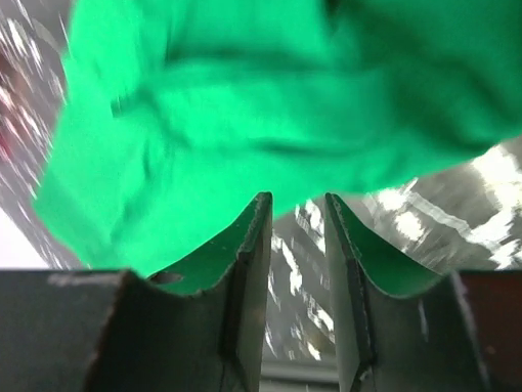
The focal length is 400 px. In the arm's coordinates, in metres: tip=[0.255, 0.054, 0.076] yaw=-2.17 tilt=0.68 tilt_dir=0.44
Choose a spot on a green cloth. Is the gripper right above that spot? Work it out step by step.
Green cloth: pixel (296, 49)
Going straight down, the gripper lands at: (365, 140)
Error right in the image ≈ -0.038 m
Error up in the image ≈ 0.037 m
Image right, in the arm's axes = (cos(yaw), sin(yaw)) = (cos(-2.17), sin(-2.17)) = (-0.564, -0.826)
Image up, in the arm's axes = (-sin(yaw), cos(yaw)) = (0.826, -0.564)
Move = error right × image right + error up × image up = -0.038 × (-0.564, -0.826) + 0.037 × (0.826, -0.564) = (0.052, 0.011) m
New position = tip + move = (0.255, 0.054) + (0.052, 0.011) = (0.307, 0.065) m
Distance to move = √(0.052² + 0.011²) = 0.053 m
Lined up (within 0.02 m)? 0.053 ≥ 0.02, so no
